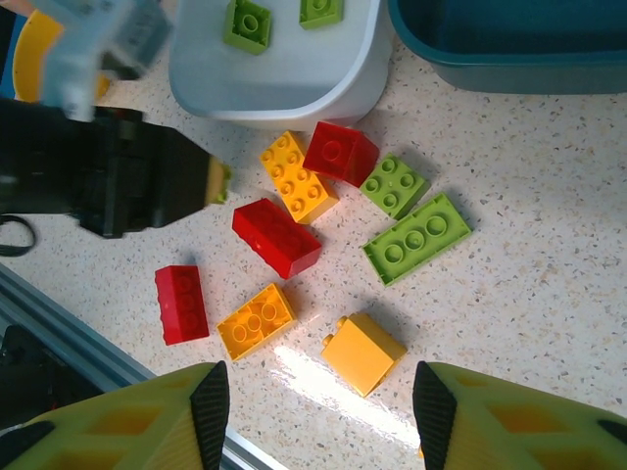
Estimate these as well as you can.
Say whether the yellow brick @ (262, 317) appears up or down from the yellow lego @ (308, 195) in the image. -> down
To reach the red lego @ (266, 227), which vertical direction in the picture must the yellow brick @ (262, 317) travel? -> up
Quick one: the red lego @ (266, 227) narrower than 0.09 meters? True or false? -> true
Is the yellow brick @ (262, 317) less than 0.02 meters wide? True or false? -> false
